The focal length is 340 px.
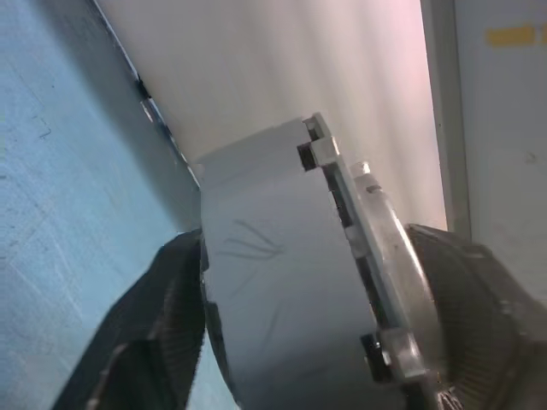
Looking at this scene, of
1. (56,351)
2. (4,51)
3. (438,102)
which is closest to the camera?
(56,351)

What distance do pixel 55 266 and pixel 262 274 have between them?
155mm

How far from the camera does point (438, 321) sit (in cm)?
7.0

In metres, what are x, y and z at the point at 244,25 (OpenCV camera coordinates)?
(-0.045, -0.265, 0.481)

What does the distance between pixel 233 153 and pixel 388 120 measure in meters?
0.552

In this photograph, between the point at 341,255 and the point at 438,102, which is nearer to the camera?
the point at 341,255

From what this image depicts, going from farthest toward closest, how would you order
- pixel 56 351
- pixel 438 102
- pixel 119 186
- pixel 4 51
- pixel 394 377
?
pixel 438 102 → pixel 119 186 → pixel 4 51 → pixel 56 351 → pixel 394 377

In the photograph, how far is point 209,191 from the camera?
0.084 meters

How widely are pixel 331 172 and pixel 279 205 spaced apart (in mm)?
16

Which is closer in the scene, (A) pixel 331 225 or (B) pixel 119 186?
(A) pixel 331 225

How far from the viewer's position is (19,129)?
19.4 cm

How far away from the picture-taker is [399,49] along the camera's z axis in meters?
0.516

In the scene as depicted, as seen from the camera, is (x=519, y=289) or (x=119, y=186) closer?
(x=519, y=289)

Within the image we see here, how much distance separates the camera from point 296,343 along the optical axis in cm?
6.4

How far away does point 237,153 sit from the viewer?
0.094m

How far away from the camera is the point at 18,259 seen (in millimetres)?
153

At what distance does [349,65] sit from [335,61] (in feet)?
0.080

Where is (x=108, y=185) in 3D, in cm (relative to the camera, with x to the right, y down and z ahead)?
(-13.7, -1.8, 27.5)

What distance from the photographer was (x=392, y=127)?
59.4 centimetres

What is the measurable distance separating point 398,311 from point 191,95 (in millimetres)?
521

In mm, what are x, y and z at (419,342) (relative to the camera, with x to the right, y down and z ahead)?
(29, 27, 68)

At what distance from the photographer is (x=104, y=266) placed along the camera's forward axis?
21.8 cm

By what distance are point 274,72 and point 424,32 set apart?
22.8cm
